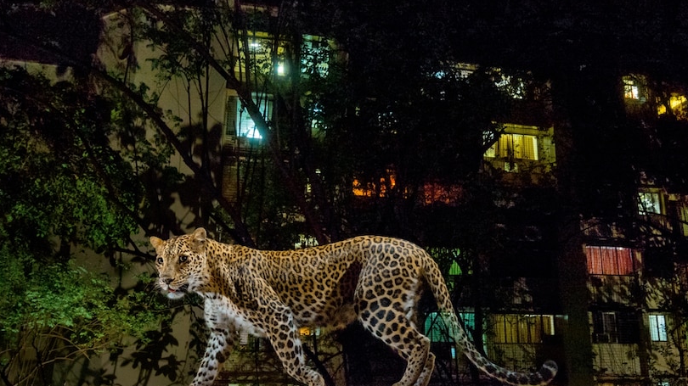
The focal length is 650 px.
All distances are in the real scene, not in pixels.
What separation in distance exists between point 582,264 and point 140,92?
1539 centimetres

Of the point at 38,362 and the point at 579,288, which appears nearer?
the point at 38,362

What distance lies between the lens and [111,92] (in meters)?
12.8

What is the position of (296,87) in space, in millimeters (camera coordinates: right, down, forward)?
(-769, -1707, 10475)

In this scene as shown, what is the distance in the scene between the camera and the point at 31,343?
46.9 ft

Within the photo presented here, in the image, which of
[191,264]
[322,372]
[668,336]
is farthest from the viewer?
[668,336]

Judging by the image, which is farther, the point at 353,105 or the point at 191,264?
the point at 353,105

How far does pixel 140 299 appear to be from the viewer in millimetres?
12562

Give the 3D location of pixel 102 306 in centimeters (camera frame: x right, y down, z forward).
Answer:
(-427, 201, 1187)

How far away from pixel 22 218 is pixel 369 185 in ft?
21.6

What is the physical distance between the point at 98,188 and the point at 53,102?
1.69 metres

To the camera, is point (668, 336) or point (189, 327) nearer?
point (189, 327)

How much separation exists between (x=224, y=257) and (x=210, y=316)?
58 cm

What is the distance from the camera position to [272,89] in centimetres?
1160

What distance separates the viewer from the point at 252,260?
5937 mm

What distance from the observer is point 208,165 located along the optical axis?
14.0m

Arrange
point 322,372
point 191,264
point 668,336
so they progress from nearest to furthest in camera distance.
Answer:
point 191,264 → point 322,372 → point 668,336

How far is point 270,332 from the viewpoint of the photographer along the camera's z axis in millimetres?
5476

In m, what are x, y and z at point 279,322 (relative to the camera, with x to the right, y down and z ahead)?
(-0.53, 1.08, 5.48)

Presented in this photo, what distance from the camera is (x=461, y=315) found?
1605cm

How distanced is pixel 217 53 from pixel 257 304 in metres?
12.1

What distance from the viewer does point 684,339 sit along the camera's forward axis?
67.1 ft

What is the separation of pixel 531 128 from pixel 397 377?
9048mm
